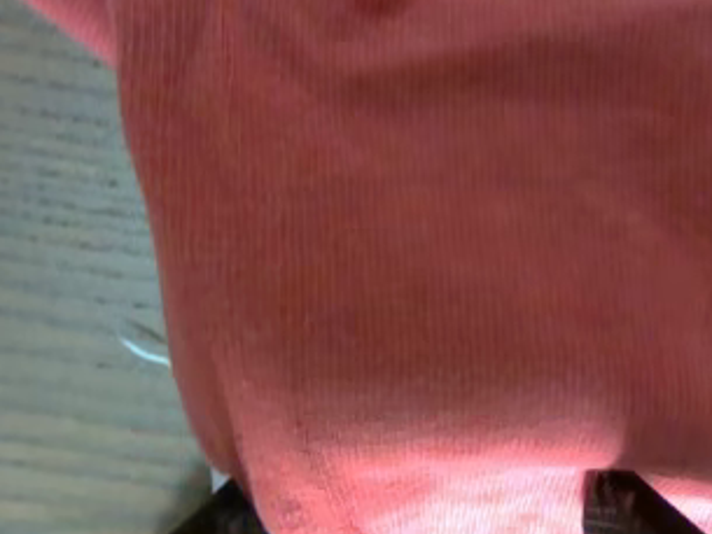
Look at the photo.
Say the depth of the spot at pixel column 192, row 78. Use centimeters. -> About 8.7 cm from the camera.
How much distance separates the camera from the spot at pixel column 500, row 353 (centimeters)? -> Maybe 8.9 cm.
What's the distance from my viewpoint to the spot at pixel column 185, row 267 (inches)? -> Looks like 3.5 in.
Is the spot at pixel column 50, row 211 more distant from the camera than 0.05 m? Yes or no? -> Yes
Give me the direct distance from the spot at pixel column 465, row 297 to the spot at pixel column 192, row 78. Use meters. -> It comes to 0.040 m.
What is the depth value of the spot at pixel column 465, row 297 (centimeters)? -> The depth is 8.9 cm.
